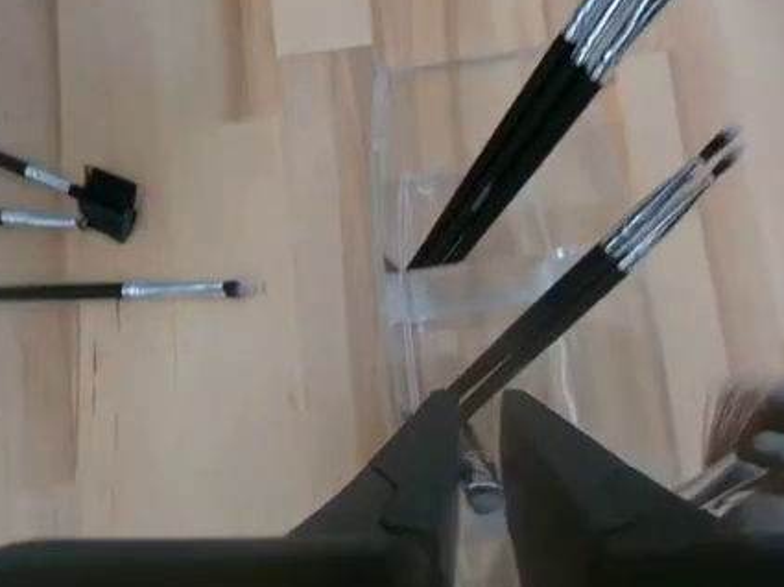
Input: The fluffy-tipped brush @ <781, 440> — how much sideways and how much up or down to line up? [cm]
Output: Right by 5.0 centimetres, down by 0.0 centimetres.
Input: Depth to the fluffy-tipped brush @ <781, 440>, please. [cm]
Output: 10.2 centimetres.
